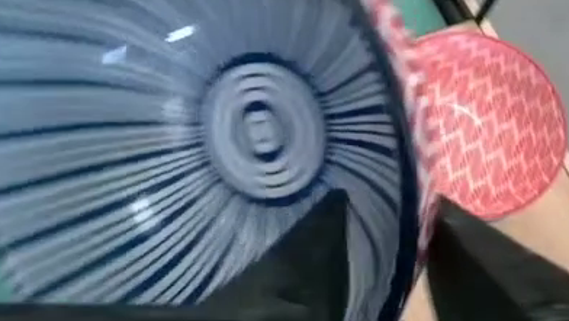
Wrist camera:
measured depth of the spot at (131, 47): 158 mm
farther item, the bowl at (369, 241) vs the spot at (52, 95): the spot at (52, 95)
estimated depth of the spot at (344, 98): 124 mm
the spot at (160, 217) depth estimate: 163 mm
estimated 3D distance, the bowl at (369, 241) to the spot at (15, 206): 118 mm
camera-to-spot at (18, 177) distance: 163 mm
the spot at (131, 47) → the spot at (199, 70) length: 24 mm
